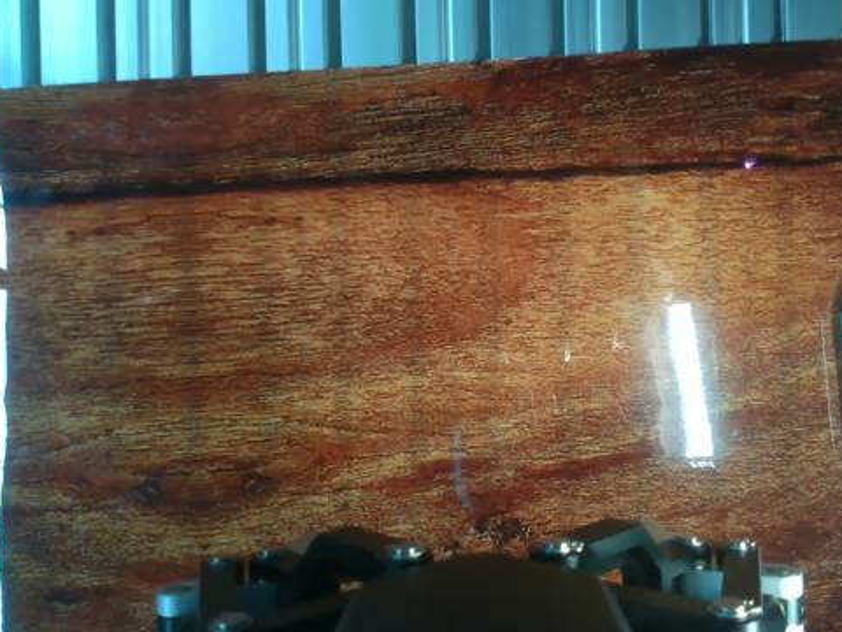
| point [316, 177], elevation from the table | 0.000 metres. |
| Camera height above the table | 0.419 metres. |
